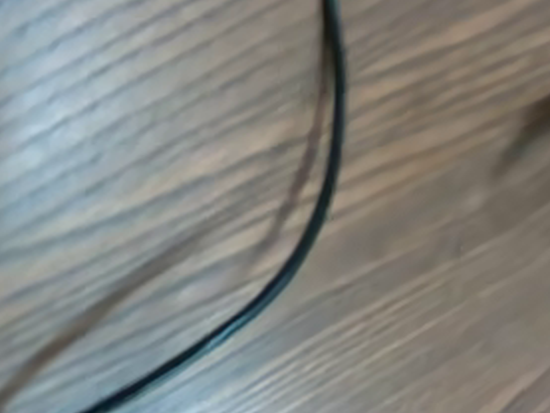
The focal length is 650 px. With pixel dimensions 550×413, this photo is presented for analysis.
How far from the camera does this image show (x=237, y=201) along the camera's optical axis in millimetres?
231

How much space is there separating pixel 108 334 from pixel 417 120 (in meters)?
0.145

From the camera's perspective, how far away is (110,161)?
20.8 cm

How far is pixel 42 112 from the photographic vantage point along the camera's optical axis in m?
0.196

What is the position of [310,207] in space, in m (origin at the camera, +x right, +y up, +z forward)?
(0.013, -0.001, 0.245)

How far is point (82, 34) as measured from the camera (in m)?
0.200

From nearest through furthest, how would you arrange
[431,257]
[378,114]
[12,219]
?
[12,219] < [378,114] < [431,257]

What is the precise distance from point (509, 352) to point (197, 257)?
163mm

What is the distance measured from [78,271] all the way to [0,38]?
2.96 inches

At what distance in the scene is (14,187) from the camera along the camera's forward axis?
19.4 centimetres

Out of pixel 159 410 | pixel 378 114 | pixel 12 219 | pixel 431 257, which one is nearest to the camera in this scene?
pixel 12 219

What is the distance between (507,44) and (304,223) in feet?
0.380

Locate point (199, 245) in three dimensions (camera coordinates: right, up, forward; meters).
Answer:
(-0.027, -0.014, 0.226)

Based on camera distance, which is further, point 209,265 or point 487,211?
point 487,211

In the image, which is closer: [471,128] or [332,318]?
[332,318]

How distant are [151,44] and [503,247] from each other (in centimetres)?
17.6

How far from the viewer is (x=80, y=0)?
199mm

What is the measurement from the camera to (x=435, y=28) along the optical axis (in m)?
0.263

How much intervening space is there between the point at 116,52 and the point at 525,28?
173 millimetres

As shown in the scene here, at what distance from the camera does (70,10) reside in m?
0.198

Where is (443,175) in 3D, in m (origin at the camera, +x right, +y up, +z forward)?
(0.068, 0.012, 0.273)

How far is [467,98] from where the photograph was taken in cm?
27.4
